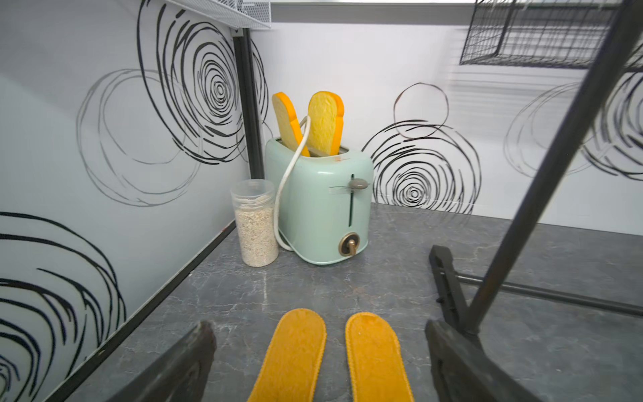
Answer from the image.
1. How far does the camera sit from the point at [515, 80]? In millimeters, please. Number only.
466
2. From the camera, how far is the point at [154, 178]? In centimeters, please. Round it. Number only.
36
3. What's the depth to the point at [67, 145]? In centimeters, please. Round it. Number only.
25
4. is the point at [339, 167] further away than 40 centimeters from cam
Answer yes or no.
No
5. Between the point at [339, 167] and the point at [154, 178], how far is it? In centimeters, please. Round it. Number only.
30
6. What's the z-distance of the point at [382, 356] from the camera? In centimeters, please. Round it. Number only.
25
